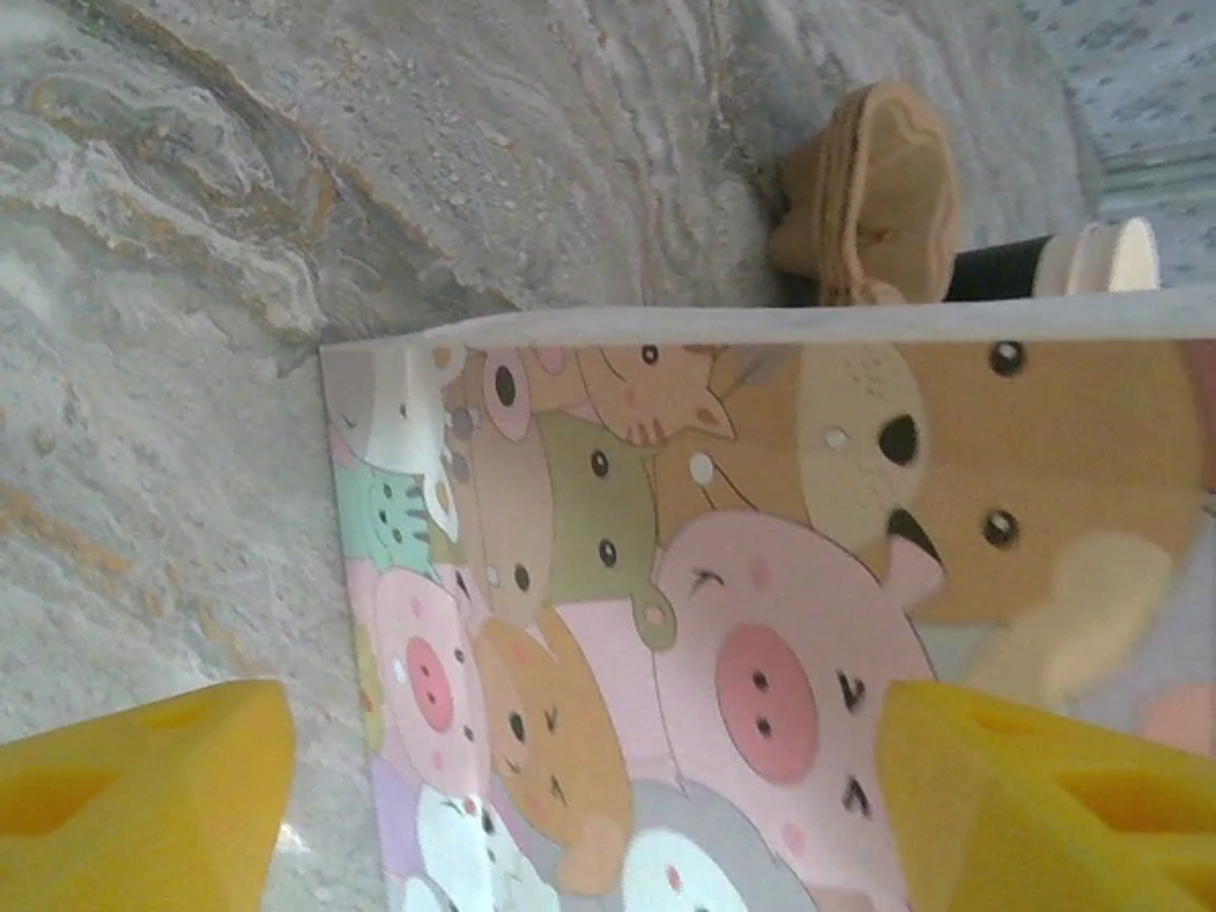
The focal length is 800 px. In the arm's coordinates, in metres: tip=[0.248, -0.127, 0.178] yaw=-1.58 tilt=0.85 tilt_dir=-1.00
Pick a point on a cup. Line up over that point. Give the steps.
Cup: pixel (1053, 266)
Going straight down, the gripper lands at: (158, 542)
Offset right in the image: about 0.379 m
Offset up in the image: about 0.104 m
Image right, in the arm's axes = (cos(yaw), sin(yaw)) = (cos(-1.58), sin(-1.58)) = (-0.009, -1.000)
Image up, in the arm's axes = (-sin(yaw), cos(yaw)) = (1.000, -0.009)
Move = offset right * image right + offset up * image up = 0.379 * (-0.009, -1.000) + 0.104 * (1.000, -0.009) = (0.101, -0.380) m
New position = tip + move = (0.248, -0.127) + (0.101, -0.380) = (0.349, -0.507) m
Distance to move = sqrt(0.101^2 + (-0.380)^2) = 0.393 m
Lined up already (within 0.02 m)? 0.393 >= 0.02, so no
